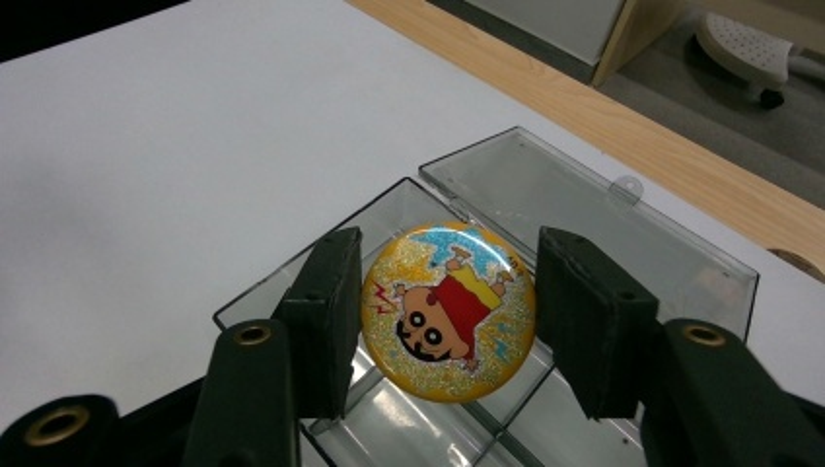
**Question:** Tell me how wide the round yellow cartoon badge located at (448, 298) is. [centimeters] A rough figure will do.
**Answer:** 4

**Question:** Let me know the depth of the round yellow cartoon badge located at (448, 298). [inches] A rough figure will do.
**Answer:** 3

